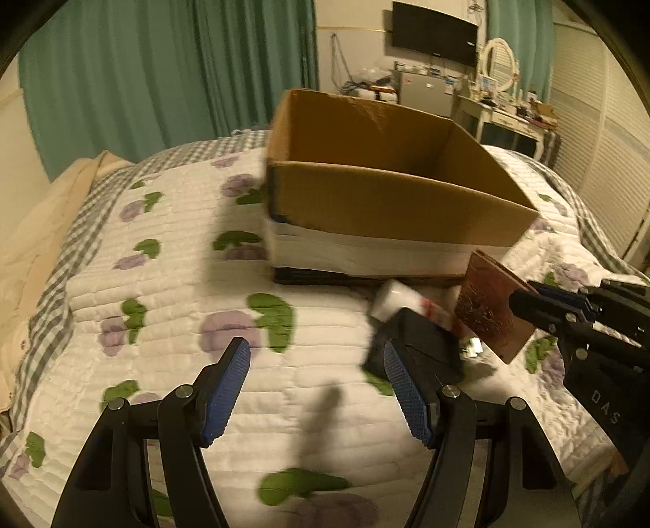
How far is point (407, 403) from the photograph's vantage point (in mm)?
79

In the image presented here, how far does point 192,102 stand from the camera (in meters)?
1.31

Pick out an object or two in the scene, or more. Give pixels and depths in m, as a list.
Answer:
- adapter (422, 348): 0.143 m

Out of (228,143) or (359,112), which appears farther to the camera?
(228,143)

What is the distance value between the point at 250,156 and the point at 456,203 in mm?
302

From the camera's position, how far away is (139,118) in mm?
833

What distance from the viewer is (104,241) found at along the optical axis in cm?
24.7

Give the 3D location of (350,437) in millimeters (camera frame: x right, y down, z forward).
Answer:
(21, 96, 129)

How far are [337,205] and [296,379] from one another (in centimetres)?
10.5

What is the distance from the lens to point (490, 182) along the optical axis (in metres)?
0.20

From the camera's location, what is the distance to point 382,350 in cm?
15.8

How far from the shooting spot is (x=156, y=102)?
0.93 m

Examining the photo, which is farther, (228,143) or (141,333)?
(228,143)

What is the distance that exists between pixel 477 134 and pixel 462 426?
1.97 m

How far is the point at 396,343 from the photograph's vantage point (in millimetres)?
103

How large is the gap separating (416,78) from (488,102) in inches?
23.22

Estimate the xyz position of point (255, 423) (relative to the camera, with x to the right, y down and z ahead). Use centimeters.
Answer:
(-3.6, 8.8, 13.0)
